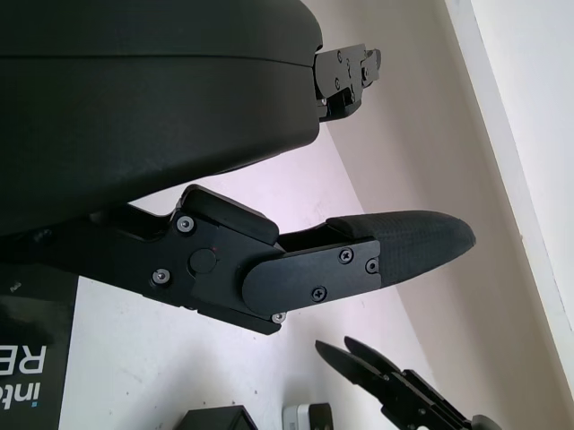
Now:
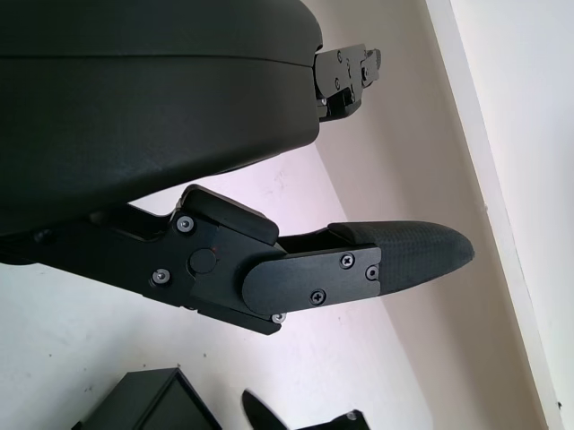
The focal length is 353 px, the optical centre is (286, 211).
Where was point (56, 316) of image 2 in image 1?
[131, 354]
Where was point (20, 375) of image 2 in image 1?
[103, 412]
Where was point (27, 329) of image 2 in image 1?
[109, 367]
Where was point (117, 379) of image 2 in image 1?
[181, 417]
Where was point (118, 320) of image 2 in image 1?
[183, 357]
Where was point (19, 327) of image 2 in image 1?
[102, 365]
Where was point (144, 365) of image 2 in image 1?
[205, 402]
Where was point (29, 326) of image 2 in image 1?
[110, 364]
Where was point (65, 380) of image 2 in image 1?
[139, 417]
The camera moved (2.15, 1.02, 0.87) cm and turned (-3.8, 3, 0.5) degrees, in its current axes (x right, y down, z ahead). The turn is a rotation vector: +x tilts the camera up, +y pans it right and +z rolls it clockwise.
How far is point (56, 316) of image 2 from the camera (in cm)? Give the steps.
In image 1: (131, 354)
Lens distortion: small
Corrected for the turn = (131, 354) rotated by (3.8, -3, -0.5) degrees = (114, 332)
Parallax in x = 114 - 56 = 58 px
Pixels from centre = 114 - 286 = -172 px
Depth = (focal length * move right - pixels from centre * move ahead) / parallax = (353 * 2.15 - (-172) * 0.87) / 58 = (758.95 - (-149.64)) / 58 = 908.59 / 58 = 15.7 cm
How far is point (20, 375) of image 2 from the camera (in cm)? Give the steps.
In image 1: (103, 412)
Lens distortion: small
Corrected for the turn = (103, 412) rotated by (3.8, -3, -0.5) degrees = (88, 389)
Parallax in x = 88 - 20 = 68 px
Pixels from centre = 88 - 286 = -198 px
Depth = (focal length * move right - pixels from centre * move ahead) / parallax = (353 * 2.15 - (-198) * 0.87) / 68 = (758.95 - (-172.26)) / 68 = 931.21 / 68 = 13.7 cm
